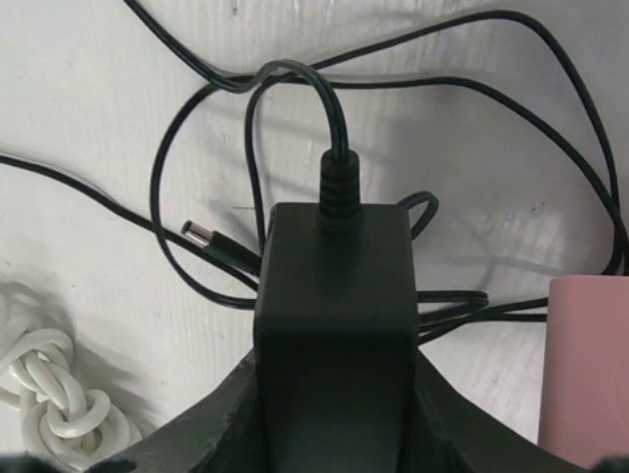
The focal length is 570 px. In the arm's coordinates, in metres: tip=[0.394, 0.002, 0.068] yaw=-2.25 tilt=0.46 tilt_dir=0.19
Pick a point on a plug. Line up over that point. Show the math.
Plug: at (333, 362)
Where the gripper would land: (335, 351)
Gap right in the picture ≈ 0.010 m
Gap up in the picture ≈ 0.022 m
Picture right, in the arm's axes = (cos(yaw), sin(yaw)) = (cos(-2.25), sin(-2.25)) = (-0.628, -0.778)
Picture up, in the arm's axes = (-sin(yaw), cos(yaw)) = (0.778, -0.628)
Move = gap right × picture right + gap up × picture up = 0.010 × (-0.628, -0.778) + 0.022 × (0.778, -0.628) = (0.011, -0.022) m
Goal = tip + move = (0.394, 0.002) + (0.011, -0.022) = (0.405, -0.020) m
Distance to move = √(0.011² + (-0.022)²) = 0.025 m
Lined up to begin with (within 0.02 m)? 0.025 ≥ 0.02, so no
